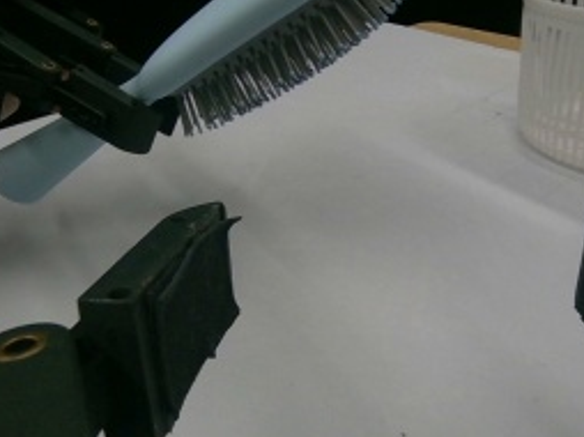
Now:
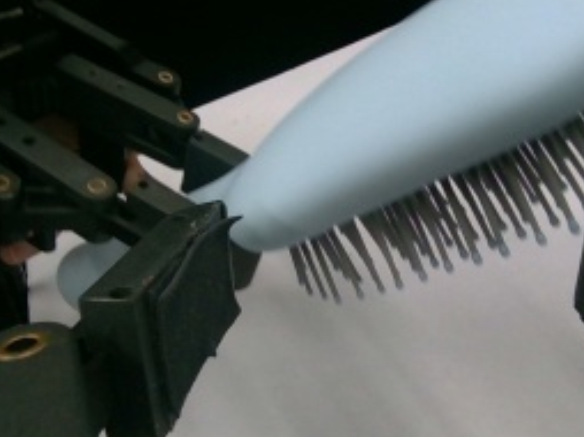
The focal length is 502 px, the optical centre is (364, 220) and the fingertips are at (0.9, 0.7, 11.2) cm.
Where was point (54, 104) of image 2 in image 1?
[9, 24]
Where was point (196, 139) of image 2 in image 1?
[116, 57]
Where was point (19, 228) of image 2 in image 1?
out of view
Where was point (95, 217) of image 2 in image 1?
[44, 85]
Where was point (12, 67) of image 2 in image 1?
out of view
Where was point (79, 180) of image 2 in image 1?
[36, 59]
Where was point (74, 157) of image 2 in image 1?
[32, 48]
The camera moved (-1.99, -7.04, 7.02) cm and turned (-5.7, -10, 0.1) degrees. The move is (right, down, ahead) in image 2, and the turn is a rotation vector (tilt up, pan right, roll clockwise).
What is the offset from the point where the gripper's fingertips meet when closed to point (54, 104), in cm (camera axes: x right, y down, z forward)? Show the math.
Match in image 1: (9, 24)
Lens distortion: small
With the camera's turn undone = (9, 24) rotated by (5.7, 10, -0.1) degrees = (115, -12)
Parallax in y = -12 - 104 = -116 px
Pixels from centre = -12 - 220 = -232 px
Depth = (focal length * move down - pixels from centre * move ahead) / parallax = (502 * (-7.04) - (-232) * 7.02) / (-116) = (-3534.08 - (-1628.64)) / (-116) = -1905.44 / (-116) = 16.4 cm
Right of the camera ≈ -10.3 cm
Down from the camera ≈ -3.8 cm
Offset = (right, down, depth) - fingertips = (-10.3, -3.8, 16.4) - (0.9, 0.7, 11.2) = (-11.2, -4.5, 5.2) cm
Would the fingertips close on that exact spot? no
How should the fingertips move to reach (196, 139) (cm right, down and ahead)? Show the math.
Match in image 1: (116, 57)
Lens distortion: small
With the camera's turn undone = (116, 57) rotated by (5.7, 10, -0.1) degrees = (210, 13)
Parallax in y = 13 - 139 = -126 px
Pixels from centre = 13 - 220 = -207 px
Depth = (focal length * move down - pixels from centre * move ahead) / parallax = (502 * (-7.04) - (-207) * 7.02) / (-126) = (-3534.08 - (-1453.14)) / (-126) = -2080.94 / (-126) = 16.5 cm
Right of the camera = (x - centre x) * depth / focal length = (196 - 364) * 16.5 / 502 = -5.5 cm
Down from the camera = (y - centre y) * depth / focal length = (139 - 220) * 16.5 / 502 = -2.7 cm
Offset = (right, down, depth) - fingertips = (-5.5, -2.7, 16.5) - (0.9, 0.7, 11.2) = (-6.4, -3.4, 5.3) cm
Would the fingertips close on that exact spot? no
